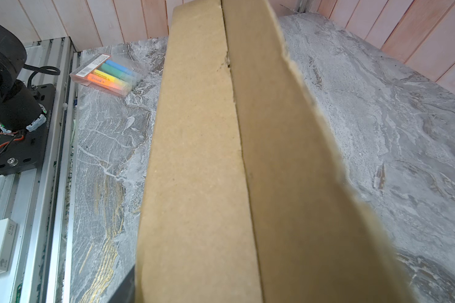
1. in gripper frame, up/down to the cardboard located at column 197, row 162? I need it in centimetres.
That's 4.0 centimetres up, gripper frame.
2. How far must you still advance to be level with the cardboard located at column 197, row 162? I need it in centimetres.
Something like 2.1 centimetres.
